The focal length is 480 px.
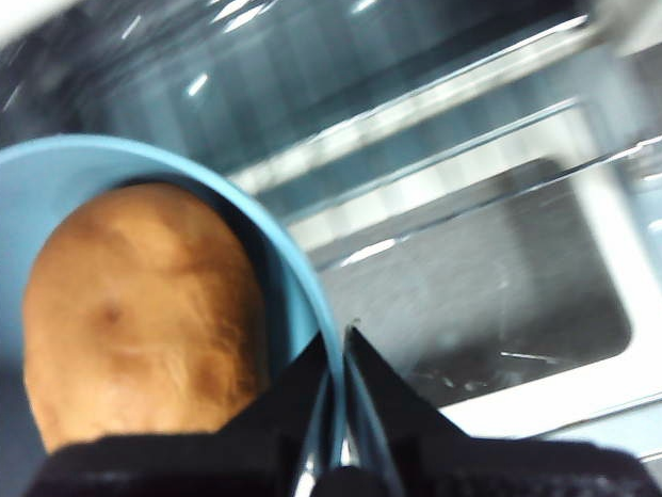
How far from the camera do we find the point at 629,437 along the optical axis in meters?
0.23

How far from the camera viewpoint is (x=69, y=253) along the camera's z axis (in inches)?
4.86

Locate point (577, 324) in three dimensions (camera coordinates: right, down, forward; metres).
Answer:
(0.125, 0.039, 0.243)

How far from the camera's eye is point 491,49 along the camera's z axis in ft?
0.78

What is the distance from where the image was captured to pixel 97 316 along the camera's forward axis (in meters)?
0.12

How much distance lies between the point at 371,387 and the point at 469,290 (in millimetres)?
174

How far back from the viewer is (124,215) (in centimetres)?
12.5

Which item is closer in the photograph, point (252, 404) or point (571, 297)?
point (252, 404)

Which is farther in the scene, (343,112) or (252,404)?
(343,112)

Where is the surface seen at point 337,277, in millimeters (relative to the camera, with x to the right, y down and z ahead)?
(4, 17, 275)

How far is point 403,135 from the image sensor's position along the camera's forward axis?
0.27 m

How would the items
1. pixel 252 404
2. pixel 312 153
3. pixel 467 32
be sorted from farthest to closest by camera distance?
1. pixel 312 153
2. pixel 467 32
3. pixel 252 404

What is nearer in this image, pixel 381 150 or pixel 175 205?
pixel 175 205

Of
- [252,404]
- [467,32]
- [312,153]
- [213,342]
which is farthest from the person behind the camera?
[312,153]

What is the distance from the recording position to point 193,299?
0.12 metres

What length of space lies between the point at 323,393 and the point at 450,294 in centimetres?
17.3

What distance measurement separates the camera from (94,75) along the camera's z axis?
287 mm

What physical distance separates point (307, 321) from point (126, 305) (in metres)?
0.05

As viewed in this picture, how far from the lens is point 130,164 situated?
5.00 inches

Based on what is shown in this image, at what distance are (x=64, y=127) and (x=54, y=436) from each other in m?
0.23

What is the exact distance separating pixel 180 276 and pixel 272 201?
0.17 metres

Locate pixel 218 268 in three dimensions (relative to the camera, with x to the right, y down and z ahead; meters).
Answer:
(-0.030, 0.005, 0.127)

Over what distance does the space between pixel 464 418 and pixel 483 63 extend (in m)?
0.18
